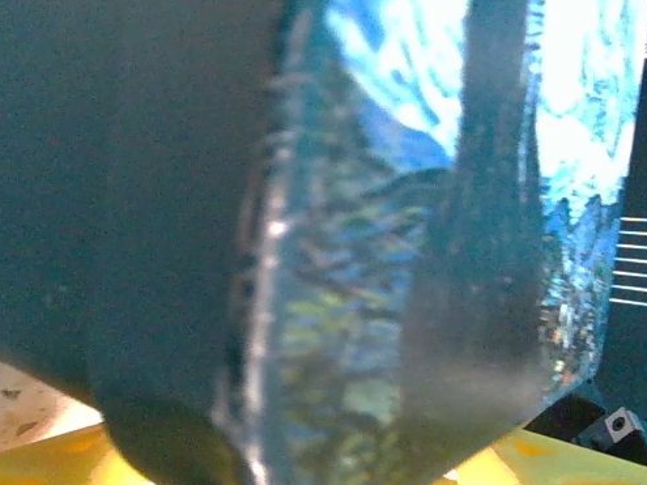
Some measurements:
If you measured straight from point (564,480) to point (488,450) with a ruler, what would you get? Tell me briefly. About 12 mm apart.
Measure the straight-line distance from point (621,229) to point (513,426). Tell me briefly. My estimate is 732 mm.
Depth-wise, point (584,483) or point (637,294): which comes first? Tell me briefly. The closer one is point (584,483).
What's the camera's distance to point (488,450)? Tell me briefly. It's roughly 78 mm from the lens.
